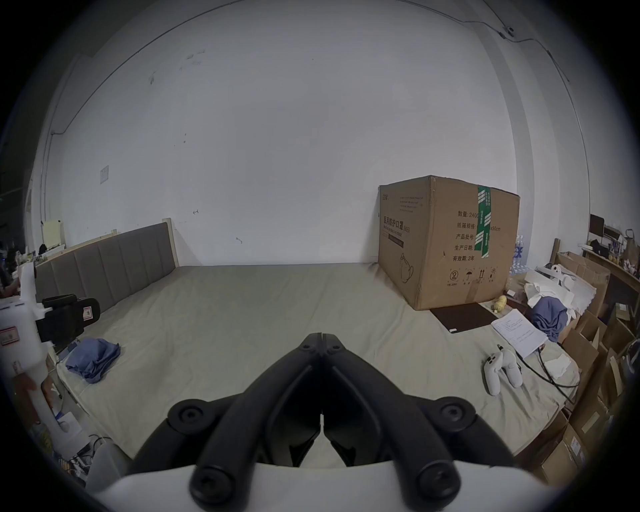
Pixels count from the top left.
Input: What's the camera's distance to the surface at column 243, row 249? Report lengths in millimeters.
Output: 1210 mm
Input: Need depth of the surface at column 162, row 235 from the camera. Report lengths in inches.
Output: 40.9 in
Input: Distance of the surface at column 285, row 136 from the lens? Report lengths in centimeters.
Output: 100.4 cm
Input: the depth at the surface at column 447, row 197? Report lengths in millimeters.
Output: 526 mm
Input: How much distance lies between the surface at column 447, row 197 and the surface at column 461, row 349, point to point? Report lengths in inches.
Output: 19.1 in
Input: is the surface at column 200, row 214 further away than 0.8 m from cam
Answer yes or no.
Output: yes
